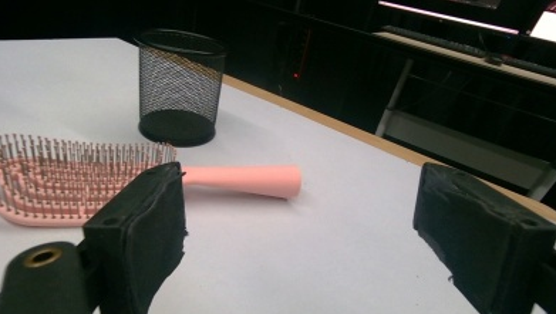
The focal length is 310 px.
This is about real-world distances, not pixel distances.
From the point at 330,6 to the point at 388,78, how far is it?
48.8cm

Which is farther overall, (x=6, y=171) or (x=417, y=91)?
(x=417, y=91)

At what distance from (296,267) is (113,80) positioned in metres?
0.38

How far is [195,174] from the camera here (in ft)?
0.79

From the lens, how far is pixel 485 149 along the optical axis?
1.50 meters

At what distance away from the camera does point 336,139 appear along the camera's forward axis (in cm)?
41.9

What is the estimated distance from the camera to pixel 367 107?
5.643 feet

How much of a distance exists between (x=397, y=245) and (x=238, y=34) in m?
1.49

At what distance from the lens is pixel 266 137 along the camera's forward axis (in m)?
0.38

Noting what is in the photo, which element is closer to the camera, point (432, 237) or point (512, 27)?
point (432, 237)

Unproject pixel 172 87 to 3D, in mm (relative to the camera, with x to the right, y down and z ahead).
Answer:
(-97, -64, 284)

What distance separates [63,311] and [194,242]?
17.2 cm

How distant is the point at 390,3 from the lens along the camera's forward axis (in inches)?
58.40

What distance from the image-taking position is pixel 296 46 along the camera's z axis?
1934 millimetres

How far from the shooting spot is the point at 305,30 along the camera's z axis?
188.8 centimetres

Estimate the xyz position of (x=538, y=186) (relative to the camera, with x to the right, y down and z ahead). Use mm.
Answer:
(1152, 132, 1377)

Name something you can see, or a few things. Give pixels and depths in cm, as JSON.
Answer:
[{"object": "cup", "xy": [179, 87], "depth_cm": 28.5}, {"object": "brush", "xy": [78, 176], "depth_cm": 21.6}]

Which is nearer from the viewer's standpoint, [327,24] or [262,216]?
[262,216]
